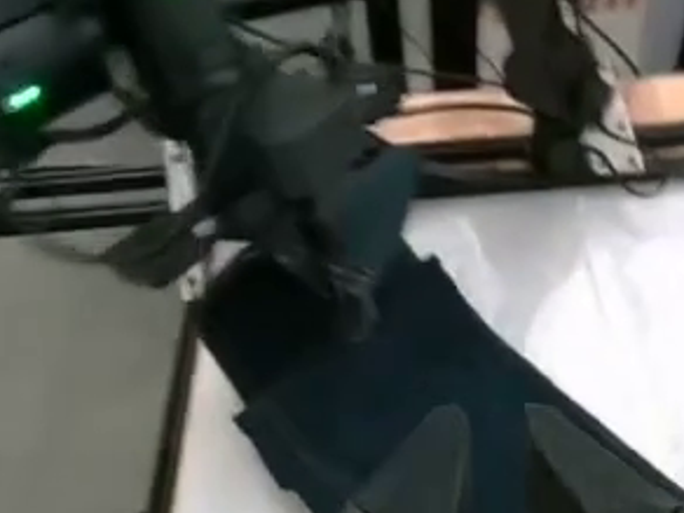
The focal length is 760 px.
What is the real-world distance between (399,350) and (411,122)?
11.83 inches

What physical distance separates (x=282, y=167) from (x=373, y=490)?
1.058 ft

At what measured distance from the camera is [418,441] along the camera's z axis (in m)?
0.087

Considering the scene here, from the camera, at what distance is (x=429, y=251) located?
29.31 inches

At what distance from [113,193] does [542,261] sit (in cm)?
45.4

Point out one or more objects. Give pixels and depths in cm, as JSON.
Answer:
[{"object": "table", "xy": [565, 286], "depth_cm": 69.0}]

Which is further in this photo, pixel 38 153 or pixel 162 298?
pixel 162 298

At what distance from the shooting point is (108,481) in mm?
1556

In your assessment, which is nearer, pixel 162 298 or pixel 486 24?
pixel 486 24

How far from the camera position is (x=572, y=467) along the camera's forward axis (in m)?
0.080

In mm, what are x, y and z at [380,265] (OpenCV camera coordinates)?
(26, 6, 482)

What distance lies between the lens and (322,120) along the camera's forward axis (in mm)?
381

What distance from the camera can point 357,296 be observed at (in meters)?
0.474

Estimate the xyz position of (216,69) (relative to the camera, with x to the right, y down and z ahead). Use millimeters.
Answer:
(-59, -89, 380)

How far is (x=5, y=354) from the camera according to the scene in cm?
182.3

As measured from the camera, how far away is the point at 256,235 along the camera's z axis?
0.408m

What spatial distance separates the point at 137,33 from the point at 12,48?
0.053 metres

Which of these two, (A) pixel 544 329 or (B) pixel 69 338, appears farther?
(B) pixel 69 338
